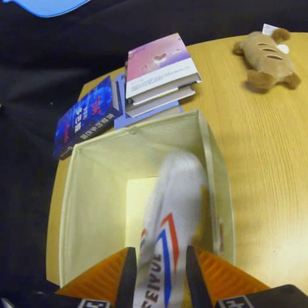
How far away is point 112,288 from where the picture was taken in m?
0.081

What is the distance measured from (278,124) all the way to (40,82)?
2.925ft

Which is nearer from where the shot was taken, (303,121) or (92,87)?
(303,121)

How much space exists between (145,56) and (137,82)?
11.8cm

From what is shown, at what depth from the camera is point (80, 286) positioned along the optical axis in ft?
0.261

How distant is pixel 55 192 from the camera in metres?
0.535

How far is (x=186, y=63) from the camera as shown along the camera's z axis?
1.229 ft

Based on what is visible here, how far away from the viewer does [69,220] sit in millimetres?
236

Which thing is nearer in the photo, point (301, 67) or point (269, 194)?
point (269, 194)

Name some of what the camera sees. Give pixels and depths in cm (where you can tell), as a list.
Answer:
- shoe [165,229]
- dark blue book [86,114]: 51.6 cm

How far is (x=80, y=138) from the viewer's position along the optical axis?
1.685ft

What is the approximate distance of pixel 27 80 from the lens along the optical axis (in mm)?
697

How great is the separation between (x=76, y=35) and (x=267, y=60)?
60.8 centimetres

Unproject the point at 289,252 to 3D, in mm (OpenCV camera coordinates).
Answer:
(203, 164, 213)

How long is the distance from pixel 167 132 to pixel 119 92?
1.053 feet

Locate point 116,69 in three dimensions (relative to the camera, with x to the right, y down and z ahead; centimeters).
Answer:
(-15.4, -39.3, 73.3)

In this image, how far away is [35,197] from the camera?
29.09 inches

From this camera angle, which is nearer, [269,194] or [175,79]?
[269,194]
